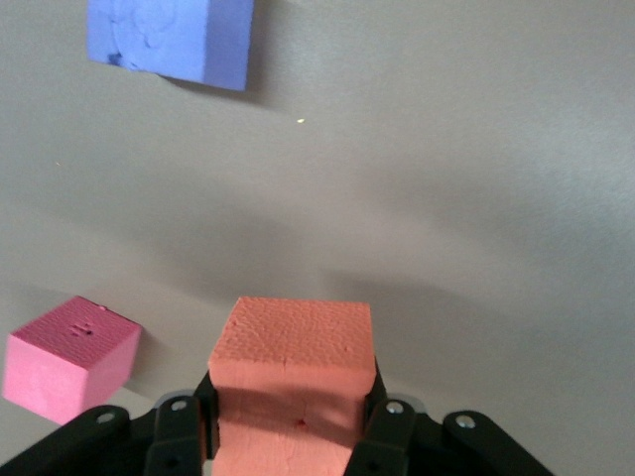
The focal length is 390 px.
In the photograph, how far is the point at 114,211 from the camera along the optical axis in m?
0.28

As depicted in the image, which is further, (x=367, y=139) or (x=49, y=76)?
(x=49, y=76)

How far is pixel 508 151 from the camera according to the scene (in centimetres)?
22.3

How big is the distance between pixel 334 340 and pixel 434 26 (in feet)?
0.59

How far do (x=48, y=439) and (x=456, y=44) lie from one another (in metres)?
0.24

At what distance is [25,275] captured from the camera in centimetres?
31.2

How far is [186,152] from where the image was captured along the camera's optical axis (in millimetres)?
257

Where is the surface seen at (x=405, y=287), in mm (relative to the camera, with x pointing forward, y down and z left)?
(259, 30, -57)

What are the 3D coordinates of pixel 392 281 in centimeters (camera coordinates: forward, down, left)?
(25.9, 2.6, -4.8)

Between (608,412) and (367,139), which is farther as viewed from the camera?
(608,412)

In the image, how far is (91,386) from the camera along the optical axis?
0.27 m

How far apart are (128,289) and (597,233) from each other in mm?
326

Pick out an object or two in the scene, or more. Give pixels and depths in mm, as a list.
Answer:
- purple cube (168, 40): 180 mm
- red-pink cube (69, 356): 258 mm
- orange block (293, 342): 141 mm

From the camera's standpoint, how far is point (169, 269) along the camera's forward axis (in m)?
0.29

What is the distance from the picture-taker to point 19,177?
284mm

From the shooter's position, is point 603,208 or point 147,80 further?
point 147,80

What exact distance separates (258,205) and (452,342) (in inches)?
6.44

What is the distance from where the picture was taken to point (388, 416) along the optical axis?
4.36 inches
